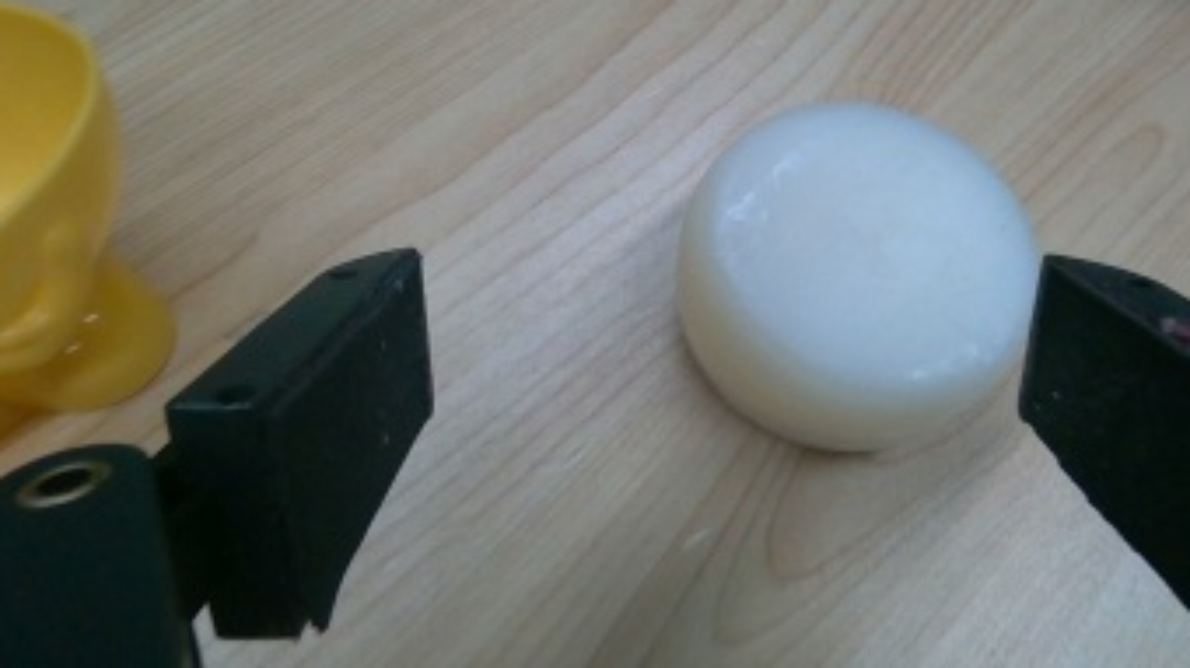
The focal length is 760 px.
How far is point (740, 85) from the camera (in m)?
0.200
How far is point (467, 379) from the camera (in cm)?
15.7
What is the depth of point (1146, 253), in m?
0.180
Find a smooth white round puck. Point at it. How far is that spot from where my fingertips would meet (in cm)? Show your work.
Where the fingertips would meet: pixel (716, 299), depth ≈ 11.4 cm
Smooth white round puck: pixel (855, 271), depth ≈ 13.1 cm
Forward = object depth - fingertip depth = 13.1 - 11.4 = 1.7 cm
Right of the fingertips ≈ 2.6 cm
Down from the fingertips ≈ -0.4 cm
Total distance = sqrt(forward^2 + right^2 + down^2) = sqrt(1.7^2 + 2.6^2 + (-0.4)^2) = 3.1 cm
